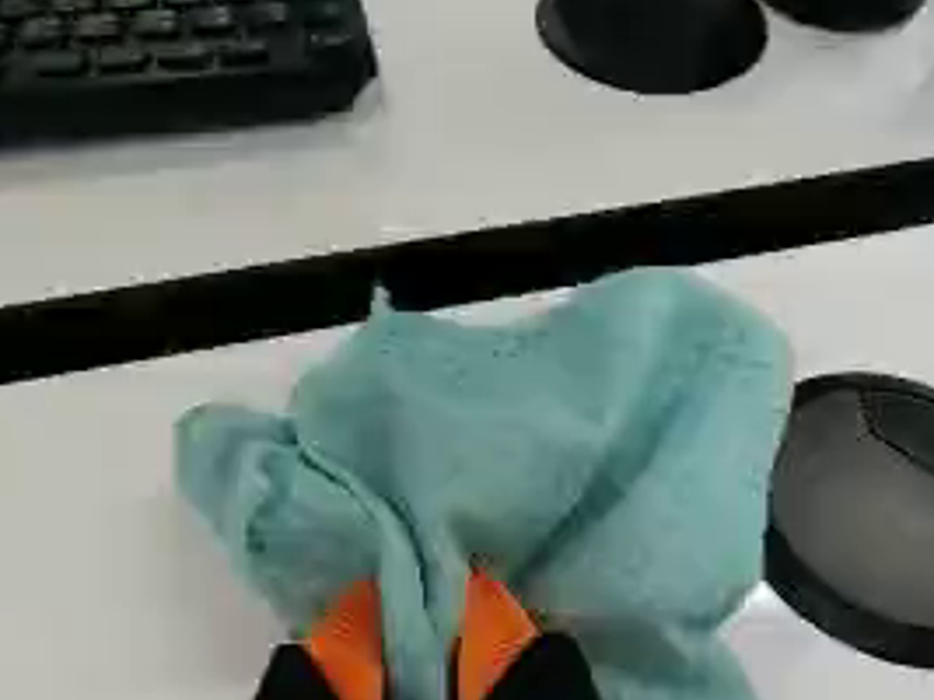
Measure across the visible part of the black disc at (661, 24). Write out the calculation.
True span ≈ 8.8 cm
Opposite edges: (540, 24), (764, 24)
Span in pixels = 764 - 540 = 224 px
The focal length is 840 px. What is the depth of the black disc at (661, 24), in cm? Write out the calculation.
Depth = focal length * true span / span in pixels = 840 * 8.8 / 224 = 33.0 cm
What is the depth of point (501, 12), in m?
0.337
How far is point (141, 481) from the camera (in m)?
0.236
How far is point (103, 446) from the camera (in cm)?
24.2
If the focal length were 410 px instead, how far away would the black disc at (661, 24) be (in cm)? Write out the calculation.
Depth = focal length * true span / span in pixels = 410 * 8.8 / 224 = 16.1 cm
